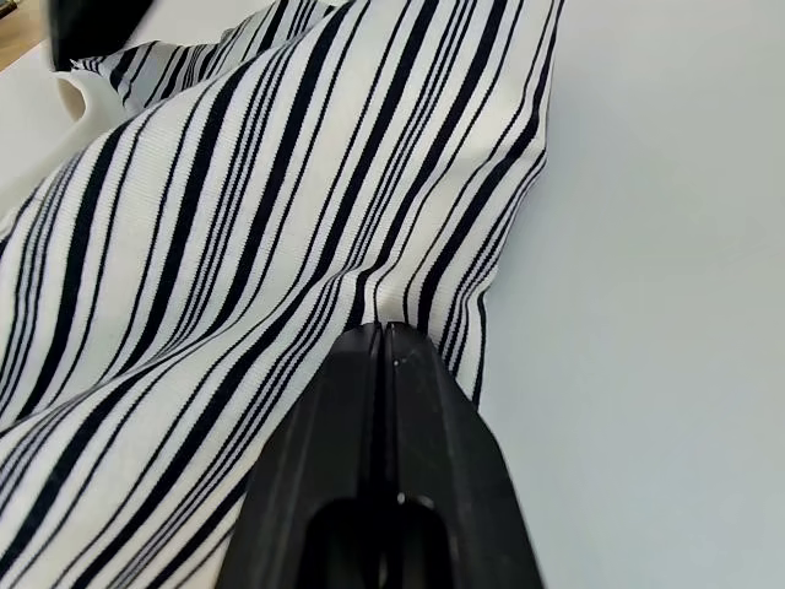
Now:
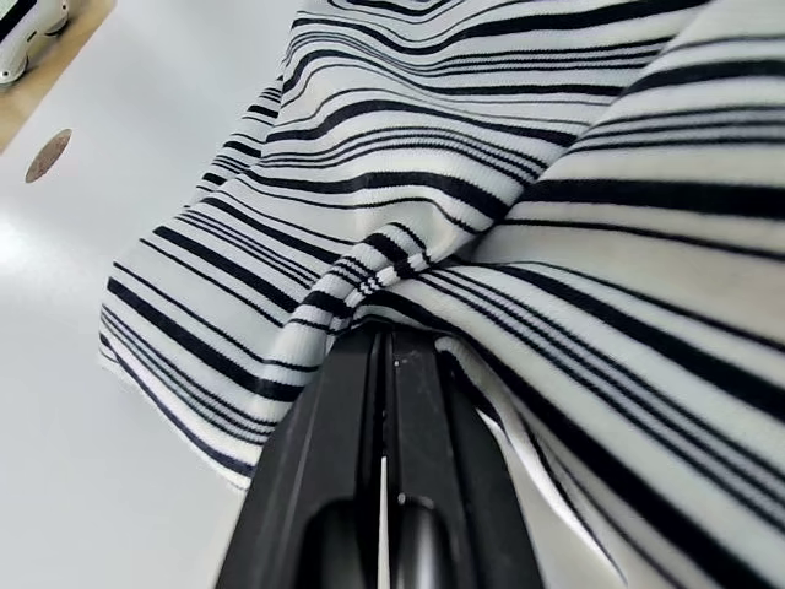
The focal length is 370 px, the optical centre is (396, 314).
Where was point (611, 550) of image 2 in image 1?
out of view
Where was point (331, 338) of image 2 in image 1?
moved
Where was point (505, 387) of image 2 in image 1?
moved
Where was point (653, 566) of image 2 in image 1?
out of view
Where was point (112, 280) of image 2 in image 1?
out of view
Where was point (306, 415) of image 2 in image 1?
on the gripper
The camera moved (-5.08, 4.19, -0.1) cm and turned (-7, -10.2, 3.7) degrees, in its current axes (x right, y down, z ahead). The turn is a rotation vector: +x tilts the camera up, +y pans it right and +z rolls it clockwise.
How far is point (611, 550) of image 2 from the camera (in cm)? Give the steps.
Match in image 1: out of view, so can't triangulate
Depth ≈ 7.0 cm
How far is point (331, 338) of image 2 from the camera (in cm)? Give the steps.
Match in image 1: it moved, so can't triangulate
Depth ≈ 8.5 cm
